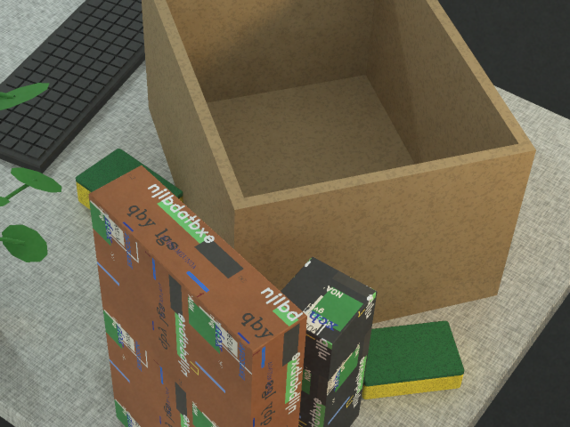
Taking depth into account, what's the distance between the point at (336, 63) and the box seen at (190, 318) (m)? 0.68 meters
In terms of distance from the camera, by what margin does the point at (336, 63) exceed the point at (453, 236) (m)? 0.32 meters
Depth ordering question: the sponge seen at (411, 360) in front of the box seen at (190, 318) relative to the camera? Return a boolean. false
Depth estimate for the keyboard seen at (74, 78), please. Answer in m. 1.46 meters
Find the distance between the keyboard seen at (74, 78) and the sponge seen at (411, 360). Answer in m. 0.59 meters
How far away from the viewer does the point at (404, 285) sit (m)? 1.20 meters
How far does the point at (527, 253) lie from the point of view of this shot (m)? 1.31 meters
